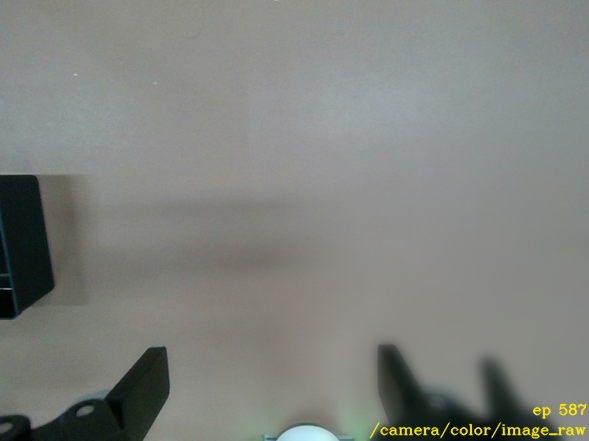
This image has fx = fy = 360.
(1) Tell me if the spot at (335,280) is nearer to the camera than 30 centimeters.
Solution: Nope.
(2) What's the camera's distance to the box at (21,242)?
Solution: 59.5 centimeters.
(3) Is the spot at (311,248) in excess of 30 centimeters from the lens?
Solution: Yep.
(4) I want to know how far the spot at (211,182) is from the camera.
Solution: 63.4 centimeters.
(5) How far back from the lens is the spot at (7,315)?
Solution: 59.7 centimeters.
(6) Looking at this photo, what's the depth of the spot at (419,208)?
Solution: 62.6 centimeters.
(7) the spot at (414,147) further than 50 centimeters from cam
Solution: Yep.
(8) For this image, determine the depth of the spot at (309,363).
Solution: 69.8 centimeters.
